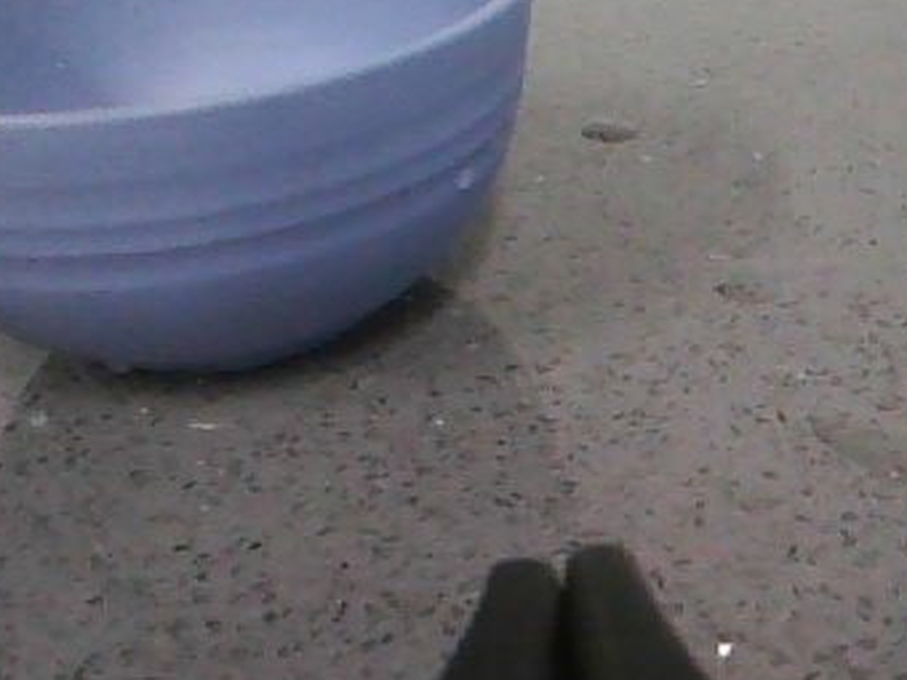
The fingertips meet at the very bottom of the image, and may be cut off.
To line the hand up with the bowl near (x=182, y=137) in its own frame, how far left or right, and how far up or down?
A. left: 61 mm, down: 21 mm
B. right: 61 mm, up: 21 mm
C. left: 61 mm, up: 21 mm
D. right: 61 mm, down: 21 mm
C
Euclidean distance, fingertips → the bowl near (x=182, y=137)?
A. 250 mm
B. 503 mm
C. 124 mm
C
